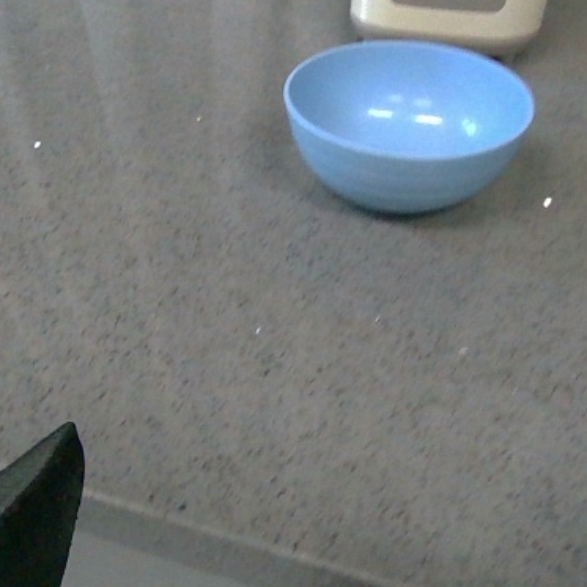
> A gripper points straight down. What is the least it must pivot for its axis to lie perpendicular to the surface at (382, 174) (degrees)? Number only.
72
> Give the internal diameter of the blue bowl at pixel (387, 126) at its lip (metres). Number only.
0.128
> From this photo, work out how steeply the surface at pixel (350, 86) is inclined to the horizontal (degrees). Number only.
68
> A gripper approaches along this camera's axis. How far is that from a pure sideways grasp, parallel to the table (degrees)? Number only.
43
